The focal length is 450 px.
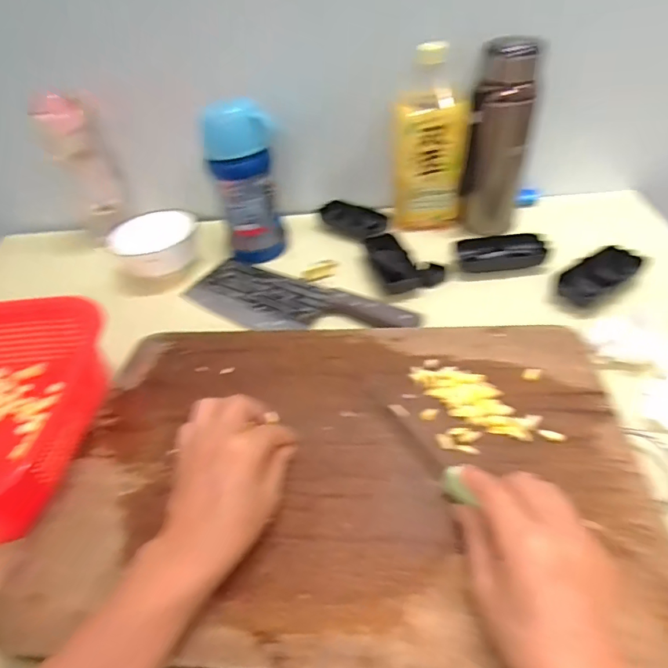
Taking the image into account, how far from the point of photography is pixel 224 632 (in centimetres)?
26.9

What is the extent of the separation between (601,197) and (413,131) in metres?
0.297

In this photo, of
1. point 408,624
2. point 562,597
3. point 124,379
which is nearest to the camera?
point 562,597

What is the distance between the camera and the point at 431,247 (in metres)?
0.555

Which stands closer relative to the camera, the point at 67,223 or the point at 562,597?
the point at 562,597

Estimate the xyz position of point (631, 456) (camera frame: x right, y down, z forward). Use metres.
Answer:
(0.217, 0.089, 0.327)

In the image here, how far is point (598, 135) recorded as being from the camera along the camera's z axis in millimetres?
798

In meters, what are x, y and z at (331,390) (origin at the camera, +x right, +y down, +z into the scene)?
(-0.002, 0.050, 0.394)

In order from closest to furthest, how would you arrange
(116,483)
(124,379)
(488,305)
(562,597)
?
(562,597) → (116,483) → (124,379) → (488,305)

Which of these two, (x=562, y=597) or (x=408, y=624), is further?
(x=408, y=624)

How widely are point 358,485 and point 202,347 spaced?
0.217 m

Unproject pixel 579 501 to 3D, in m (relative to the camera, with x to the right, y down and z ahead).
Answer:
(0.170, 0.116, 0.310)

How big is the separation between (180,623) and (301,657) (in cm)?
7.2

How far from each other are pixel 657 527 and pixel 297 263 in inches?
19.02

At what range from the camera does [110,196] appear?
0.683m

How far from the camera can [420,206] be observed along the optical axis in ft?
1.970

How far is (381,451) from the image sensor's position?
13.84 inches

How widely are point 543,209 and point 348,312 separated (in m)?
0.345

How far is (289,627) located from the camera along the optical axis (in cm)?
27.0

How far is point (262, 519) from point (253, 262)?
37.9 centimetres

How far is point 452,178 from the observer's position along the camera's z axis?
0.576m

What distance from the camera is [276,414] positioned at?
0.383m

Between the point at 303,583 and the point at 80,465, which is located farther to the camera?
the point at 80,465
